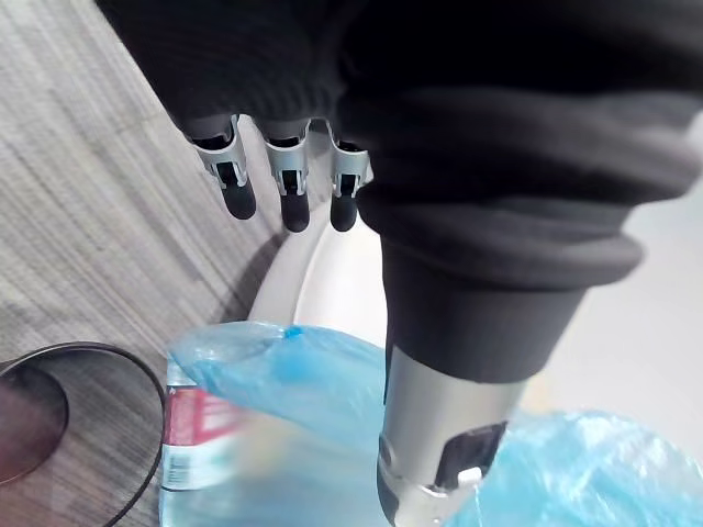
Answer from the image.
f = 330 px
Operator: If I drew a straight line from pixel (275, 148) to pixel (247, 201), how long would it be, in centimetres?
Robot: 4.3 cm
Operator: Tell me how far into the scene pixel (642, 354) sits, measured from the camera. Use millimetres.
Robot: 995 mm
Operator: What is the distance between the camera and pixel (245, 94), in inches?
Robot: 3.4 in
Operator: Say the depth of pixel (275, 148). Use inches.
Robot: 6.1 in
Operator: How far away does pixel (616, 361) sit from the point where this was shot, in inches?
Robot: 39.9 in
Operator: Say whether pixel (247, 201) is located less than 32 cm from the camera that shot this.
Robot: yes
